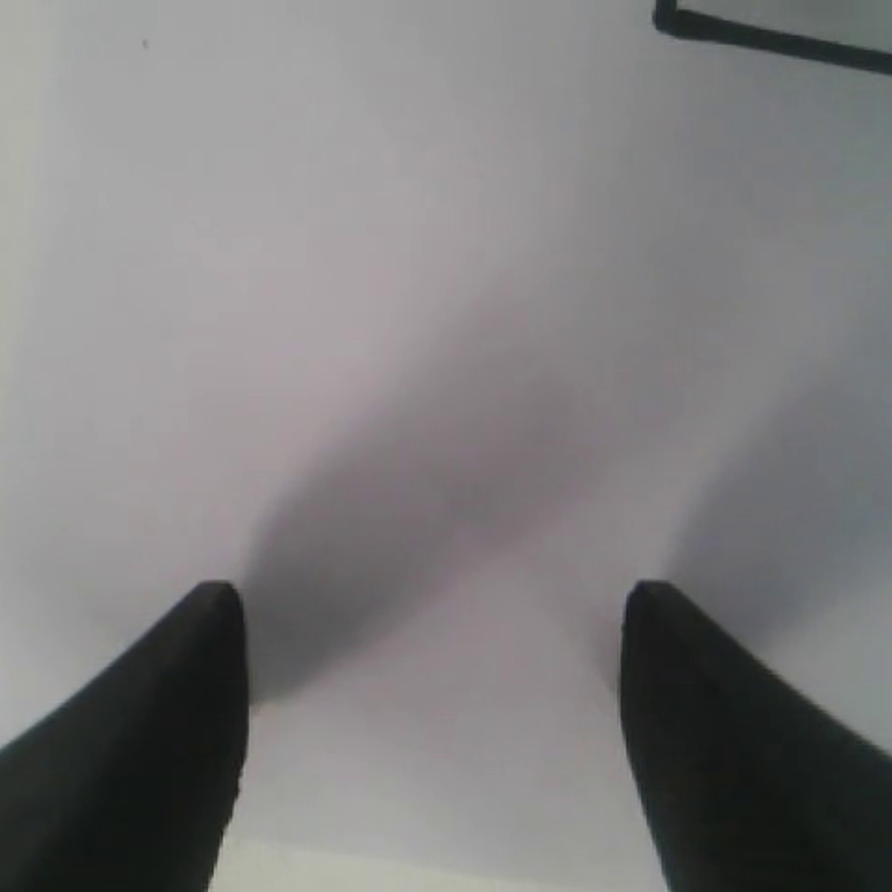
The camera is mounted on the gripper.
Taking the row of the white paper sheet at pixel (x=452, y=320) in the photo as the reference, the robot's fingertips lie below it.
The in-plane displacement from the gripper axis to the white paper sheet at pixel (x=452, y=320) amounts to 0.2 cm to the right and 3.9 cm up.
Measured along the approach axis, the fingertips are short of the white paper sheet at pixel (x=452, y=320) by 1.8 cm.
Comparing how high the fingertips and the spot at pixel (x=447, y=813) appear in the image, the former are higher.
